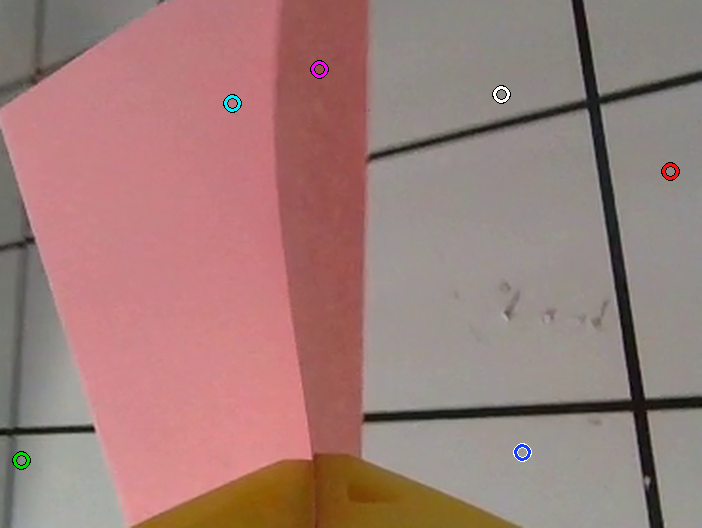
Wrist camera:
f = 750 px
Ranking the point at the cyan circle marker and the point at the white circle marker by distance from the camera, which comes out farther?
the point at the white circle marker
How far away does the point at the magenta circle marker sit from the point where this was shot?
around 0.108 m
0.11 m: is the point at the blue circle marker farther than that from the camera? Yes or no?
yes
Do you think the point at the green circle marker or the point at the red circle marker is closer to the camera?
the point at the red circle marker
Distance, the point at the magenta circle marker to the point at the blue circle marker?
around 0.180 m
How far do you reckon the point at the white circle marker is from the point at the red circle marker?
around 0.065 m
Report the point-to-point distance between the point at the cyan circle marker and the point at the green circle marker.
around 0.322 m
